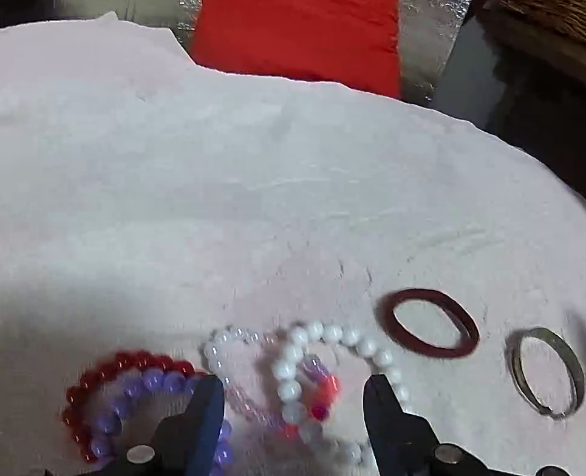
The estimated depth of point [272, 447] from the camera is 13 cm.
Point [575, 452] appears at a camera distance of 14 cm.
When point [234, 337] and point [244, 461] are compared by camera distance, the farther is point [234, 337].
